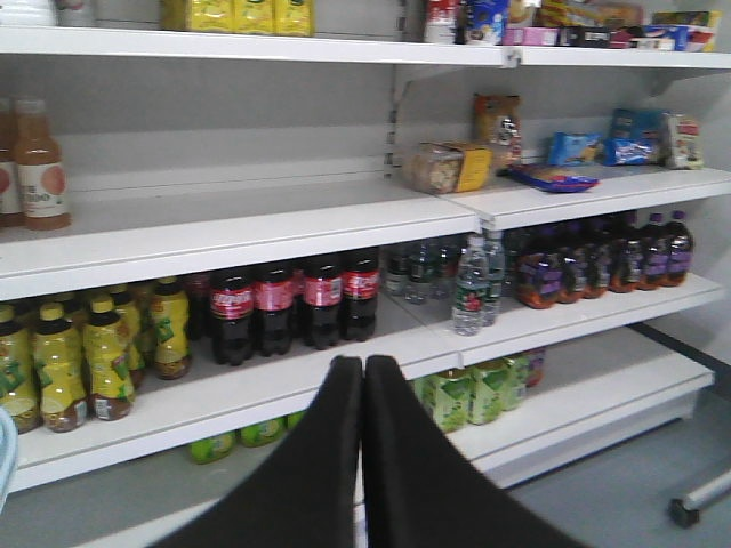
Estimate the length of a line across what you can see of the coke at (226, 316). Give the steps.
Real span ~ 7.0 cm
Edge pixels: (211, 316), (250, 316)
Apparent span = 250 - 211 = 39 px
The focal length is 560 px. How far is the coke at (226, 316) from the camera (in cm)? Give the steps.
Distance from the camera = focal length * real span / apparent span = 560 * 7.0 / 39 = 100.5 cm
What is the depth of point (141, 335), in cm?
99.0
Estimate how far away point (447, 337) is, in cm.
122.9
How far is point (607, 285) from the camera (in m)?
1.447
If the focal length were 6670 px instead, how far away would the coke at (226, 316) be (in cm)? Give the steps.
Distance from the camera = focal length * real span / apparent span = 6670 * 7.0 / 39 = 1197.2 cm
